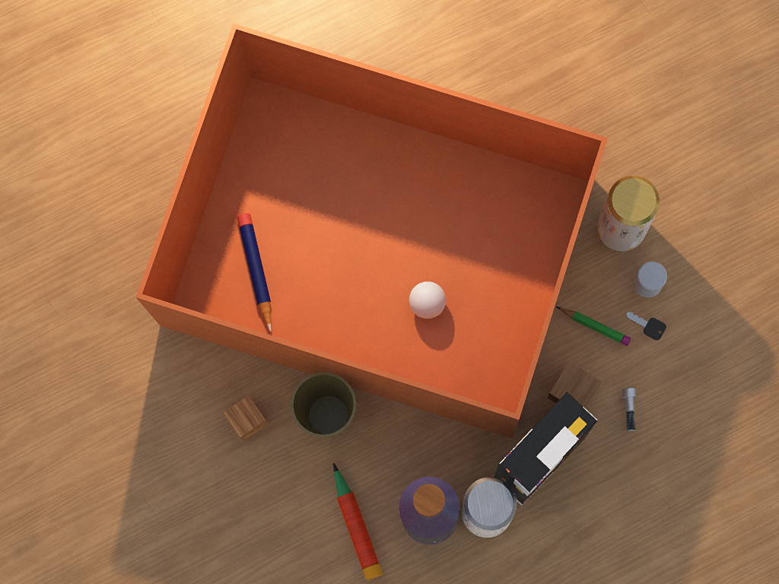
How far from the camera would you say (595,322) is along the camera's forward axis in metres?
2.029

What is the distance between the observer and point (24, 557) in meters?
2.006

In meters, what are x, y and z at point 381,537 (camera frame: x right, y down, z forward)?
(-0.008, 0.261, 2.001)

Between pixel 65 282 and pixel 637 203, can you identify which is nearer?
pixel 637 203

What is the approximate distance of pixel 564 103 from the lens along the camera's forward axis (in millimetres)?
2084

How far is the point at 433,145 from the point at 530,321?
8.76 inches

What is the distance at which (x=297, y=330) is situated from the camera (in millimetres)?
2041

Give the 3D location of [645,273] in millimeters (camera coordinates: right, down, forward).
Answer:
(272, -20, 2001)

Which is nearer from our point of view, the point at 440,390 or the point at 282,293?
the point at 440,390

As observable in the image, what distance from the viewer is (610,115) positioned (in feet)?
6.826

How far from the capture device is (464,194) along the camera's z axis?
2065 mm

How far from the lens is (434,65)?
209.6 centimetres

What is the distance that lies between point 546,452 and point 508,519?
0.264 ft

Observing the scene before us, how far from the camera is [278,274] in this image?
205.3 cm

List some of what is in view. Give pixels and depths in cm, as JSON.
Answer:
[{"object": "pencil", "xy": [596, 326], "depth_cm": 202.8}, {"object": "cylinder", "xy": [650, 279], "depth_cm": 200.0}]

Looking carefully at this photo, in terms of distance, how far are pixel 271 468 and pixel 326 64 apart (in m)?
0.434

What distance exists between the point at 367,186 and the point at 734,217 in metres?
0.401
